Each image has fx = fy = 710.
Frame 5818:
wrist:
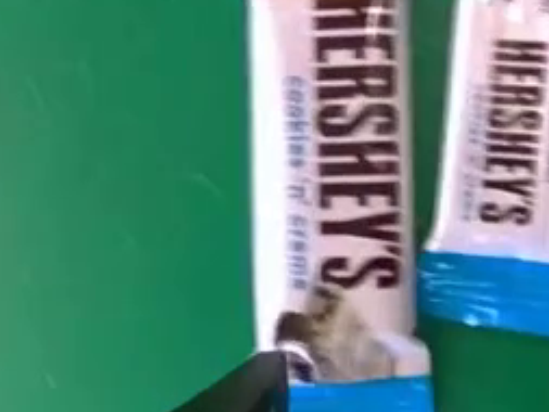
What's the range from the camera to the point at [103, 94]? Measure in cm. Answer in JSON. {"result_cm": 15.0}
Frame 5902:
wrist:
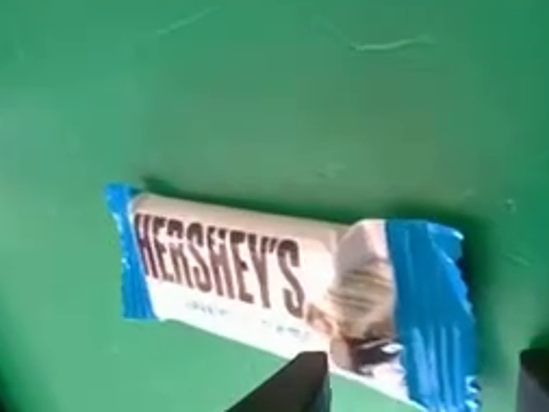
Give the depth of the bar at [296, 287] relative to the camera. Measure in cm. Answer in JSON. {"result_cm": 11.9}
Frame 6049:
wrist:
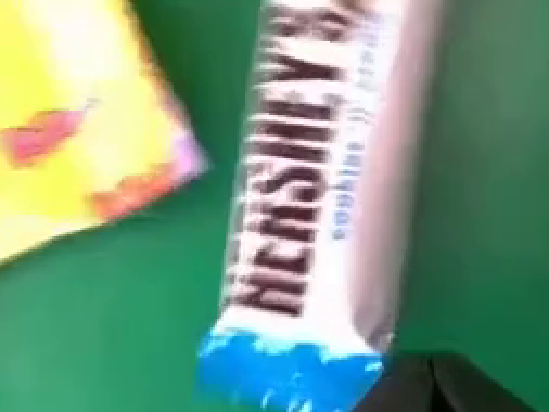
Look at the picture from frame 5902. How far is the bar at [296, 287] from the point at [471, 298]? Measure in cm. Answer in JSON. {"result_cm": 3.2}
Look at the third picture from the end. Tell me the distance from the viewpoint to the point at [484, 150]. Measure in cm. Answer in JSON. {"result_cm": 12.0}
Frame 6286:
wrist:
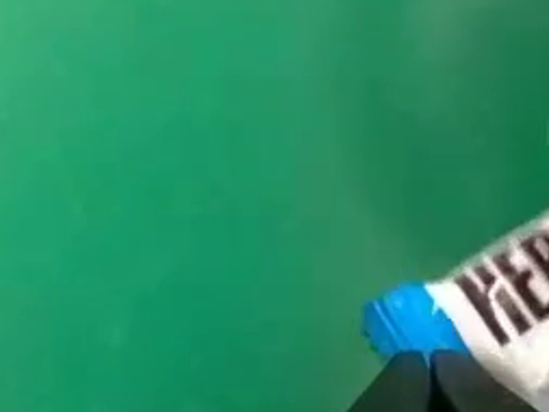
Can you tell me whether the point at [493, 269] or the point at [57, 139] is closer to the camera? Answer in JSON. {"result": "point at [493, 269]"}
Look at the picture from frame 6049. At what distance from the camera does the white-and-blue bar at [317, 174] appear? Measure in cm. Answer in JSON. {"result_cm": 12.2}
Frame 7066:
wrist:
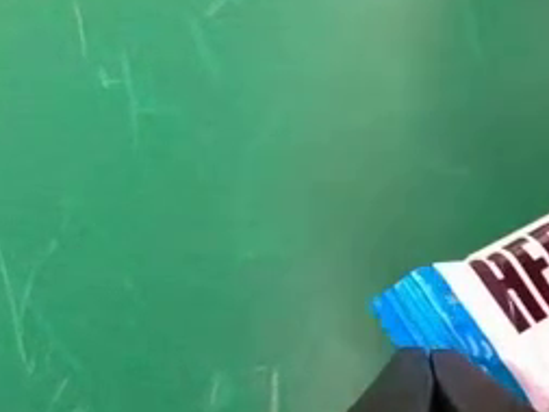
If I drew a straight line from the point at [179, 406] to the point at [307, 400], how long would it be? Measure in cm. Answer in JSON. {"result_cm": 1.9}
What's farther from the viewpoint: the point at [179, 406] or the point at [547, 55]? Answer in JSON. {"result": "point at [547, 55]"}
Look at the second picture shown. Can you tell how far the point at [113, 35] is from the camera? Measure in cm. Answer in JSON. {"result_cm": 14.0}
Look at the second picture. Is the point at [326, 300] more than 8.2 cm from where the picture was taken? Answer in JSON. {"result": true}
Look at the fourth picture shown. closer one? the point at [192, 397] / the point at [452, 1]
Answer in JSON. {"result": "point at [192, 397]"}
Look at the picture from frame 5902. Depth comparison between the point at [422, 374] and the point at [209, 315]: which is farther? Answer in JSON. {"result": "point at [209, 315]"}
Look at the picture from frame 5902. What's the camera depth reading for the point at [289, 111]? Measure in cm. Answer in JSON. {"result_cm": 11.2}
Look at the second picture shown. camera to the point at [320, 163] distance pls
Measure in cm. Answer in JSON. {"result_cm": 11.2}
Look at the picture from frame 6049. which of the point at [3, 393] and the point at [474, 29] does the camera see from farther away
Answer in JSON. {"result": "point at [3, 393]"}
